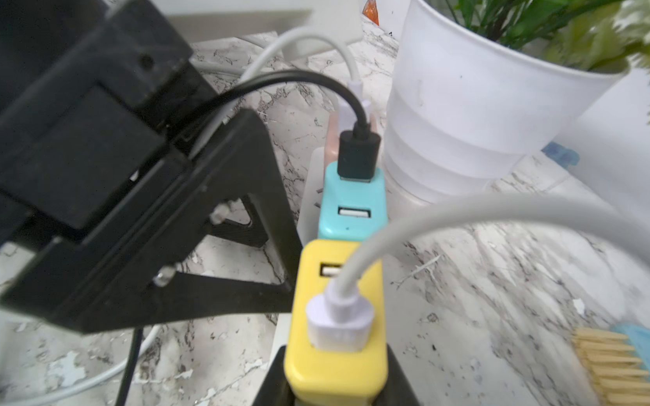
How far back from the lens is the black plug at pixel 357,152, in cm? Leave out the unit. 10.0
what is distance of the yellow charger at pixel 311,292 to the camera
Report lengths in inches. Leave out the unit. 2.9
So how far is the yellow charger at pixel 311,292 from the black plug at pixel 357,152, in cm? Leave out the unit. 5.1
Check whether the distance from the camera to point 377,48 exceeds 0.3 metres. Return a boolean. True
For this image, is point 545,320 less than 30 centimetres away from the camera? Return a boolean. True
